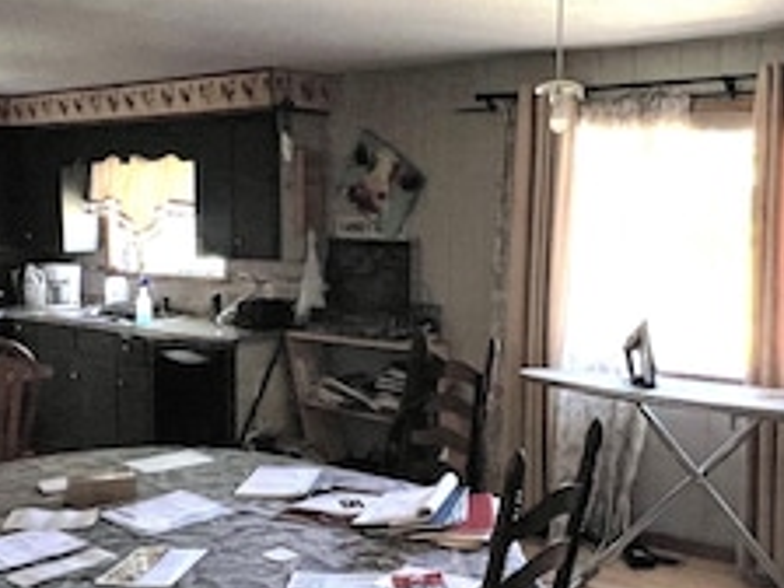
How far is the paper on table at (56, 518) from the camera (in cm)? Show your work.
Edges: (6, 519), (99, 518)
Physical size ≈ 23.3 cm
Size in the image = √((99 − 6)² + (519 − 518)²) = 93 px
Focal length ≈ 930 px
Depth = focal length × physical size ÷ size in the image = 930 × 23.3 ÷ 93 = 233.0 cm
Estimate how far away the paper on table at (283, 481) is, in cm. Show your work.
Edges: (242, 481), (319, 481)
Physical size ≈ 22.4 cm
Size in the image = 319 − 242 = 77 px
Depth = focal length × physical size ÷ size in the image = 930 × 22.4 ÷ 77 = 270.5 cm
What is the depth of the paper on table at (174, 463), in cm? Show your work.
Edges: (128, 468), (209, 455)
Physical size ≈ 25.8 cm
Size in the image = √((209 − 128)² + (468 − 455)²) = 82 px
Depth = focal length × physical size ÷ size in the image = 930 × 25.8 ÷ 82 = 292.6 cm
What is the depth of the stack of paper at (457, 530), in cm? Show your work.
Edges: (435, 546), (497, 496)
Physical size ≈ 19.6 cm
Size in the image = √((497 − 435)² + (546 − 496)²) = 80 px
Depth = focal length × physical size ÷ size in the image = 930 × 19.6 ÷ 80 = 227.8 cm
